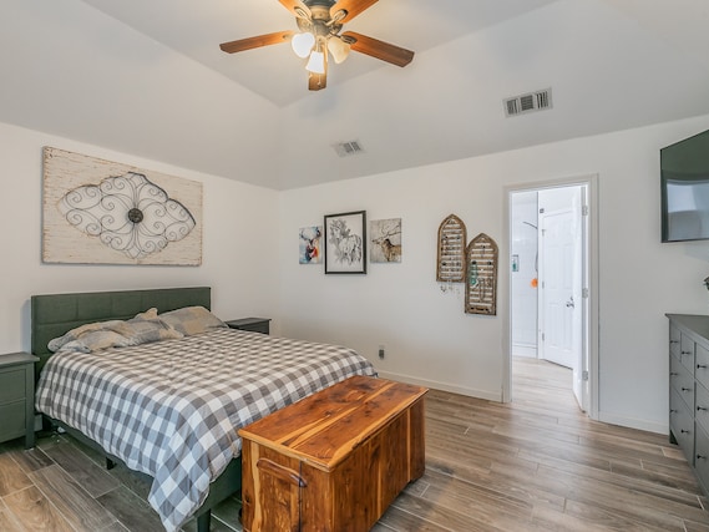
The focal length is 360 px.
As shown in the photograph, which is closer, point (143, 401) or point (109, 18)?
point (143, 401)

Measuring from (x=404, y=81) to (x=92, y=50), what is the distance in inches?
93.1

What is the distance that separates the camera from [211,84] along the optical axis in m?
3.07

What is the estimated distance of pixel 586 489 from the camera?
2.16 m

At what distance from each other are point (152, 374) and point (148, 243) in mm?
1945

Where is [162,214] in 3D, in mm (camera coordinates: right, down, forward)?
(-2018, -536, 3633)

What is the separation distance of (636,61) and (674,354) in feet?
6.81

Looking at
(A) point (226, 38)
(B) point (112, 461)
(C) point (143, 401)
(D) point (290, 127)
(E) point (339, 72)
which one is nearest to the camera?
(C) point (143, 401)

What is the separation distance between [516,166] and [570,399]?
2361 millimetres

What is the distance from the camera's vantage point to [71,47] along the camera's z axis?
2369 millimetres

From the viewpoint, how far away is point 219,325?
365 cm

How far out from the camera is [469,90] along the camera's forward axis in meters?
3.00

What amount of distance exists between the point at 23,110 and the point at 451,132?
355 cm

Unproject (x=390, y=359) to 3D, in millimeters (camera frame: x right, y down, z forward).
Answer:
(412, 1093, 4176)

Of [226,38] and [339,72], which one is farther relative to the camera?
[339,72]

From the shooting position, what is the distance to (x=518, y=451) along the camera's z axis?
8.50 feet

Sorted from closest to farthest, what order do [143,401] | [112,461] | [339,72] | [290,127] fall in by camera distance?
[143,401]
[112,461]
[339,72]
[290,127]

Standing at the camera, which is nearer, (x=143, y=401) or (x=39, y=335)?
(x=143, y=401)

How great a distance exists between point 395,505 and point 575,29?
315 centimetres

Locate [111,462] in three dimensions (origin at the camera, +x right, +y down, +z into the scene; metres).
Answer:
(-1.60, 1.29, 2.25)

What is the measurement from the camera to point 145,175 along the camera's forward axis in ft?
11.4

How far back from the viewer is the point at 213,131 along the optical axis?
11.7 ft

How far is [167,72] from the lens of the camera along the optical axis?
110 inches
